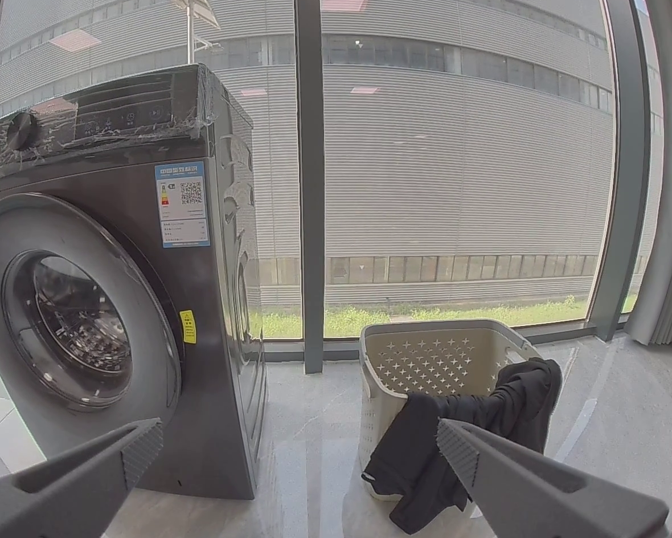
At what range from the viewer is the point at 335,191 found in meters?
0.99

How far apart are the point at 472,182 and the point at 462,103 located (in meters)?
0.28

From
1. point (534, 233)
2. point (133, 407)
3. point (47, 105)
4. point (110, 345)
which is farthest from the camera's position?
point (534, 233)

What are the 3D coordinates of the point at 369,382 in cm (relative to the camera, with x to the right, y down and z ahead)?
(6.6, 20.9, 53.1)

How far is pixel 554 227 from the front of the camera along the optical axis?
1149mm

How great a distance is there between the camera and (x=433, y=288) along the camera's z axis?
45.51 inches

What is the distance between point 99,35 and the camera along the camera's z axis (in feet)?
2.25

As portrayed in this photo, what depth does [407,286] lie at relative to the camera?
1138 millimetres

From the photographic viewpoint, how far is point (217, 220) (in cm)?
36.8

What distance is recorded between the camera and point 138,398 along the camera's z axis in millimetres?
381

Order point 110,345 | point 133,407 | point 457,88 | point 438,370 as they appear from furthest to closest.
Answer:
point 457,88 > point 438,370 > point 110,345 > point 133,407

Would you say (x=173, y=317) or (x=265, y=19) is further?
(x=265, y=19)

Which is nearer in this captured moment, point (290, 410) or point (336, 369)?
point (290, 410)

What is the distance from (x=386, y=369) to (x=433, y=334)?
0.458ft

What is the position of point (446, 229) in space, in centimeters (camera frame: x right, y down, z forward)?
(41.4, -14.6, 108.5)

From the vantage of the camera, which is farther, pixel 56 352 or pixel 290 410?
pixel 290 410

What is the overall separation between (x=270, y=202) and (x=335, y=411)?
704mm

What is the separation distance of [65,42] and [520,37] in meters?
1.74

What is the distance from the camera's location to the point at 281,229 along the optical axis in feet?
3.24

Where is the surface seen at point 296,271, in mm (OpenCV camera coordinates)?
(-138, 9, 1038)

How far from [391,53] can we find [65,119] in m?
0.96

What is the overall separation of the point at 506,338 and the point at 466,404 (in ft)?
0.93

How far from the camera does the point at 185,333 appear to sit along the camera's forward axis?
1.280ft
